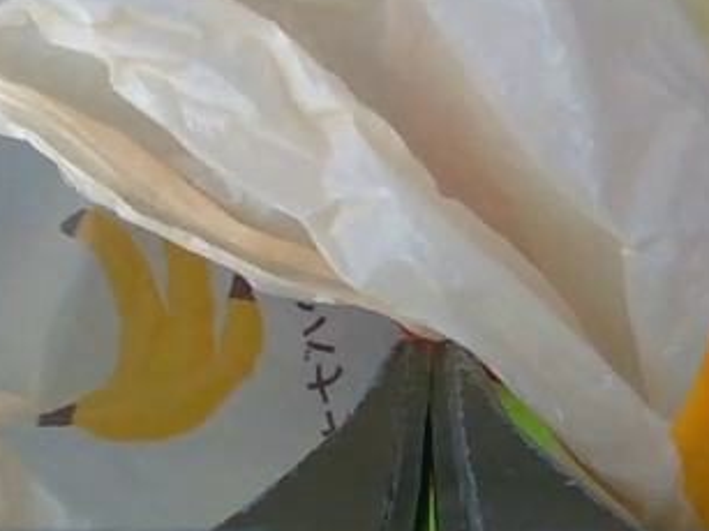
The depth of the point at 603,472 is 13 centimetres.
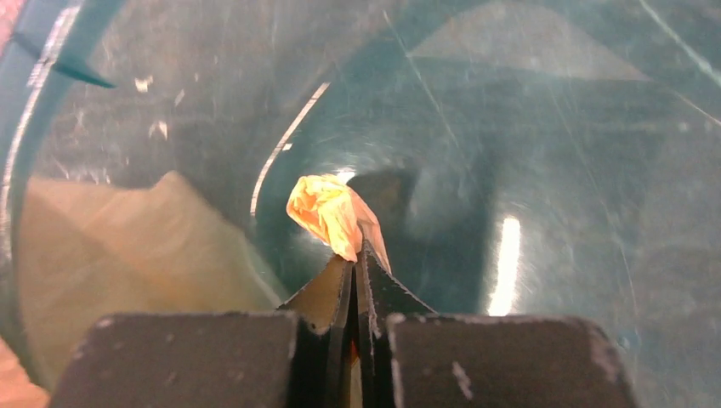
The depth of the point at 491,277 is 14 centimetres.
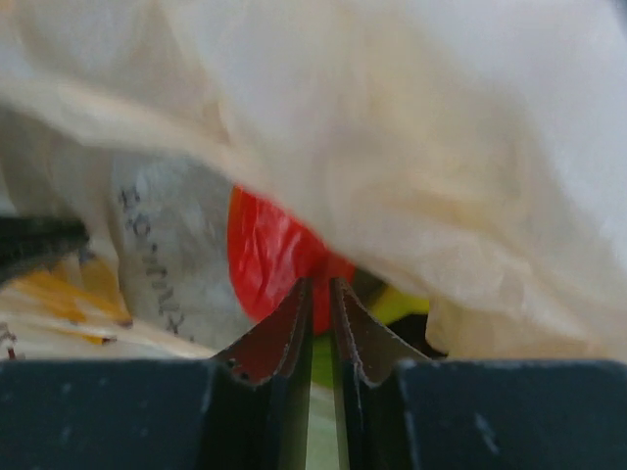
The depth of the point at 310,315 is 11 centimetres.
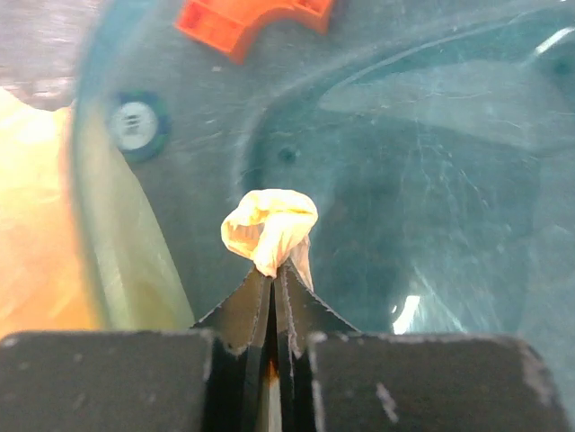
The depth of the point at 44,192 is 22 centimetres.
